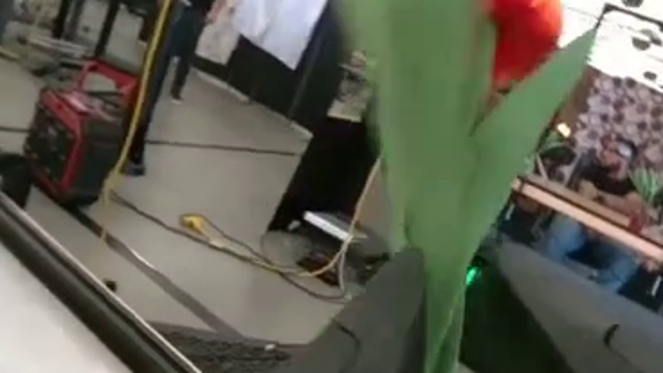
Work out how far the point at 341,163 is from the camera's viewpoint. Round it. Somewhere near 3.5 m.
What depth would a depth sensor at the camera report for the point at 240,253? Round it. About 2.8 m from the camera.
Guess how far the point at 6,182 is from the lens. Round it. Somewhere near 0.6 m.
How far from the camera would you say the point at 638,305 is? Round it. It's roughly 2.5 m from the lens.
What distance separates the point at 186,271 from the camera? Round it. That's 2.5 m.
What depth would a depth sensor at the camera report for the point at 195,370? Round it. Its depth is about 0.4 m.
What is the distance between the camera and the point at 314,209? Round it. Estimated at 3.4 m.
